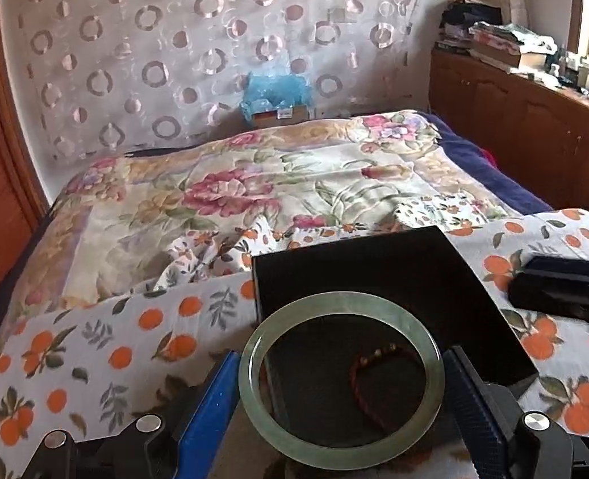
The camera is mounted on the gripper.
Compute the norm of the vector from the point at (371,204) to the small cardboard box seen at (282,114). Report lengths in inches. 40.9 inches.
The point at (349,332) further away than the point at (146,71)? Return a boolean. False
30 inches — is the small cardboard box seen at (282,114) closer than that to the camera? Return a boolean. False
